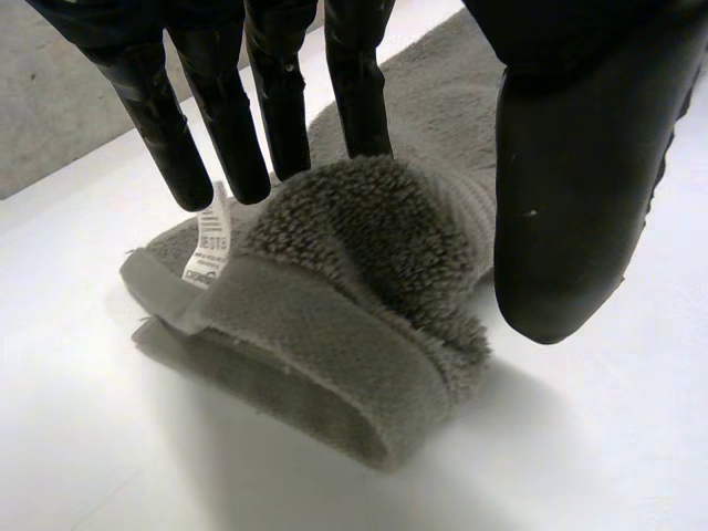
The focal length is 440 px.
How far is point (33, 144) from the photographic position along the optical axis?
0.53 meters

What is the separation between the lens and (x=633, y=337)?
5.28 inches

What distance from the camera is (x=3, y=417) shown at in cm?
19.2

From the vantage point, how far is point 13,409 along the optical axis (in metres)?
0.19

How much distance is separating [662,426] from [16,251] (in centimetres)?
43.1

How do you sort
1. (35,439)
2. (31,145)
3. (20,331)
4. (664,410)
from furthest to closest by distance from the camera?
1. (31,145)
2. (20,331)
3. (35,439)
4. (664,410)

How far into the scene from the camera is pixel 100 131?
0.57 meters

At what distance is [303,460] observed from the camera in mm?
137

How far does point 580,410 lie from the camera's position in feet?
0.41

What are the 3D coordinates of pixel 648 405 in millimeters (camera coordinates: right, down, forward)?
(82, 38, 120)

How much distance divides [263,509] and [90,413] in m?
0.10

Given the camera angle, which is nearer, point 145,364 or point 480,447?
point 480,447

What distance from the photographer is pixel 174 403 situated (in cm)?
16.8

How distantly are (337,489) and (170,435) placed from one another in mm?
69

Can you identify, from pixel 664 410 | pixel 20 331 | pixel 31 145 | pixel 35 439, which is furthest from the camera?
pixel 31 145

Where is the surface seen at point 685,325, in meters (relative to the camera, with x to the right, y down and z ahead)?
(0.102, 0.017, 0.132)

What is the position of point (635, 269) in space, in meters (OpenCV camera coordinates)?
(0.098, 0.000, 0.151)

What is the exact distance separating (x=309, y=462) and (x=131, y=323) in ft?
0.43

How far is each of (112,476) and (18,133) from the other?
1.771 feet

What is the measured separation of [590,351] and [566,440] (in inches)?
1.21

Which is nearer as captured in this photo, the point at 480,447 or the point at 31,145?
the point at 480,447

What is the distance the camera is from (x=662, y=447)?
113 millimetres

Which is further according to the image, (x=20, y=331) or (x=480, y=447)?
(x=20, y=331)
